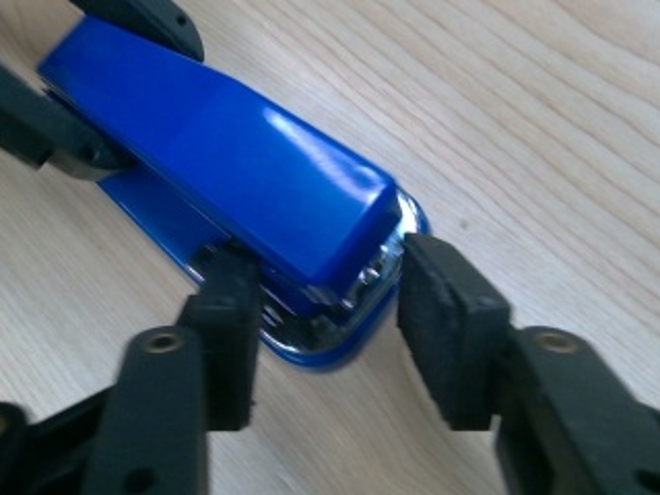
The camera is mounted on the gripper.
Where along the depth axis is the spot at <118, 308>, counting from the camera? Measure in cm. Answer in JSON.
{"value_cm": 13.6}

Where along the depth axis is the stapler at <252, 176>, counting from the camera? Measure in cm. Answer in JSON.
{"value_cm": 6.7}

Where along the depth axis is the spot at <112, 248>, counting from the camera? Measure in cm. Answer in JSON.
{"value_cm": 14.2}

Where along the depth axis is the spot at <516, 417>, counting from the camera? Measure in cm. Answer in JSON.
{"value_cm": 6.8}

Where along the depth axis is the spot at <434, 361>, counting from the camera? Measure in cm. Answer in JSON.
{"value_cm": 8.2}

